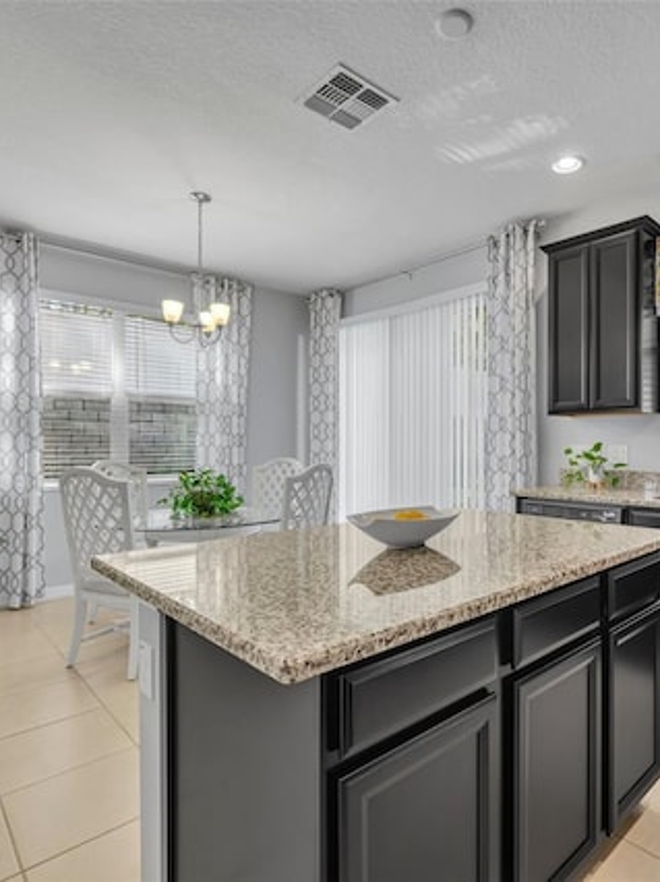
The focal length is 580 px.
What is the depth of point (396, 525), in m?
1.60
